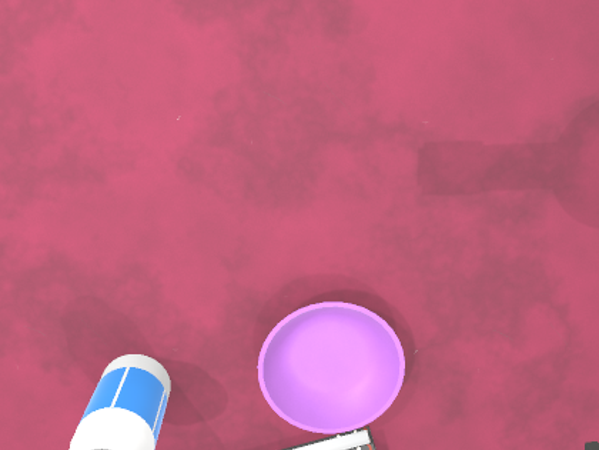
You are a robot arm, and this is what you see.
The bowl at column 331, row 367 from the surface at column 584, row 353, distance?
Best guess: 0.158 metres.
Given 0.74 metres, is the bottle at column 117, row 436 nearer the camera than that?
yep
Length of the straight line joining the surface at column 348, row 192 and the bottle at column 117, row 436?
Looks like 0.178 metres.
